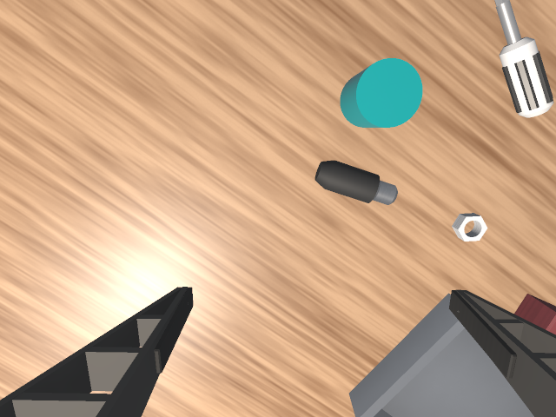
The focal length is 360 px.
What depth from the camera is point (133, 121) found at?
0.702 feet

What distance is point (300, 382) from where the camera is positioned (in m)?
0.26

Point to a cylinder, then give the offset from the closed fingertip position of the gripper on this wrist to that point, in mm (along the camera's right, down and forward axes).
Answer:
(382, 95), offset (35, -85, 46)

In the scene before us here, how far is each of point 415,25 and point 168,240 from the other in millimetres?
197

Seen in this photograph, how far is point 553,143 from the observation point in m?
0.22

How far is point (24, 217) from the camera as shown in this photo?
22.7 centimetres

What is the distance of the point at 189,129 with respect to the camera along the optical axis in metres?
0.21

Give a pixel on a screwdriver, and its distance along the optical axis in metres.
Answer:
(523, 67), 0.192 metres

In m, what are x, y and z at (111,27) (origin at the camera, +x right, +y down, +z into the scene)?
(-0.095, -0.103, 0.203)

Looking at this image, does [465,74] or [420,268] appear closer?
[465,74]

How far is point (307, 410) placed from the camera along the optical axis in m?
0.26

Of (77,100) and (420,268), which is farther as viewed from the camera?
(420,268)

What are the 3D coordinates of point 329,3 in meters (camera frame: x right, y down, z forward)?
(0.029, -0.116, 0.201)

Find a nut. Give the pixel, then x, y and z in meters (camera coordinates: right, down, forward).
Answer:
[474, 232], at (0.126, 0.015, 0.227)

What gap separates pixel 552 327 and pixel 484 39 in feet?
0.58

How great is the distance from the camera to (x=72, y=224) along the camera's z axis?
0.748 ft

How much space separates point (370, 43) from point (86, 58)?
16.5 cm

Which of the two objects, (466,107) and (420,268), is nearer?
(466,107)

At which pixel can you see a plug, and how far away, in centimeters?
[354,182], 20.5 centimeters

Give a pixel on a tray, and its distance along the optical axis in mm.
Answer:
(442, 380), 252 mm

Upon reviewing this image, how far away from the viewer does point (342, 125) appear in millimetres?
215

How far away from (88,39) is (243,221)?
0.456 feet
